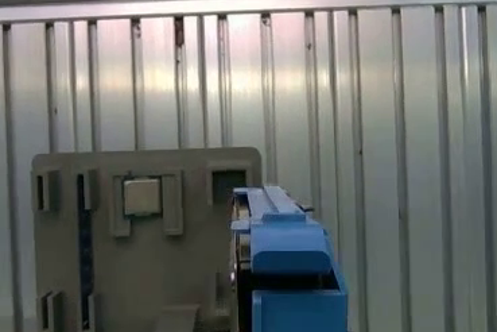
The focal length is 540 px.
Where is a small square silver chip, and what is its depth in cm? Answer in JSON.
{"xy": [142, 199], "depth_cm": 47.5}
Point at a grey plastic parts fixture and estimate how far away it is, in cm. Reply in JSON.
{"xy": [134, 280], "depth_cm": 48.4}
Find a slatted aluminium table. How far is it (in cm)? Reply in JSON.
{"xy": [464, 158], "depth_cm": 49.2}
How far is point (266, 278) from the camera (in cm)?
11.6
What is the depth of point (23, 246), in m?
0.49
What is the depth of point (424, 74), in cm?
49.1
